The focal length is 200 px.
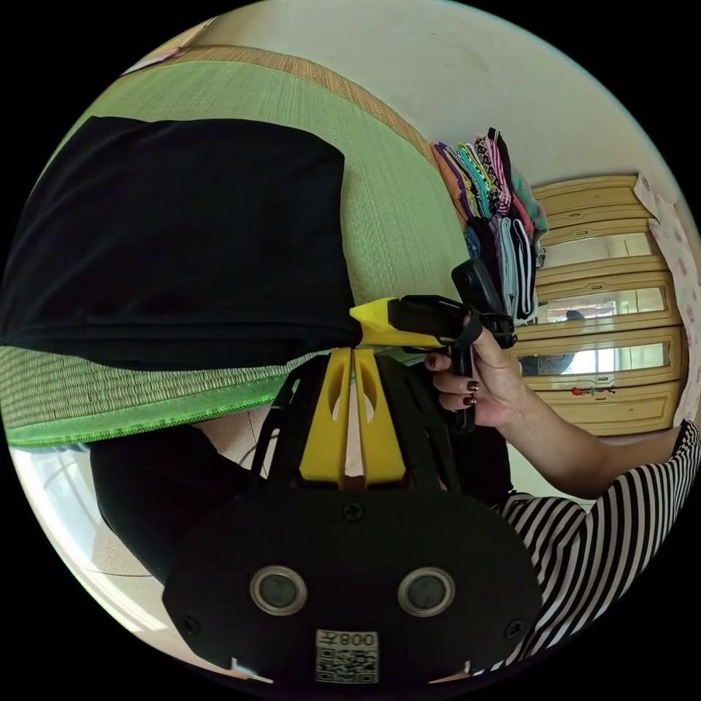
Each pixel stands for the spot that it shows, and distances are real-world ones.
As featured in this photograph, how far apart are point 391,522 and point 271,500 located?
0.035 m

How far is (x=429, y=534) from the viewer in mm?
41

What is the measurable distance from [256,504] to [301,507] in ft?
0.046

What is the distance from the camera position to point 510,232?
645mm

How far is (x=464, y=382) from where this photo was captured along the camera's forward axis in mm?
168

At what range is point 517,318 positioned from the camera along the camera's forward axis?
767mm

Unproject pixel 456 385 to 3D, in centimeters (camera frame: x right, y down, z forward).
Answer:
(9.1, 2.3, 17.0)

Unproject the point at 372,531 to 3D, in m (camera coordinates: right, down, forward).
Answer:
(0.005, 0.045, 0.043)

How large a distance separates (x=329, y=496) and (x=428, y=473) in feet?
0.111

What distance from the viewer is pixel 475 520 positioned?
0.139 feet

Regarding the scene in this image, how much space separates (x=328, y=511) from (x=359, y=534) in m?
0.011

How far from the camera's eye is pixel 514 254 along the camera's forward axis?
2.189ft

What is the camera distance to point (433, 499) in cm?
4.9

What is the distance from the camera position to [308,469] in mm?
64

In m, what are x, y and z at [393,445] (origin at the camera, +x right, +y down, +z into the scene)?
(0.014, 0.032, 0.071)

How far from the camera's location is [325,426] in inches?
3.09

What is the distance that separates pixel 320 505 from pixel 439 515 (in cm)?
3.4
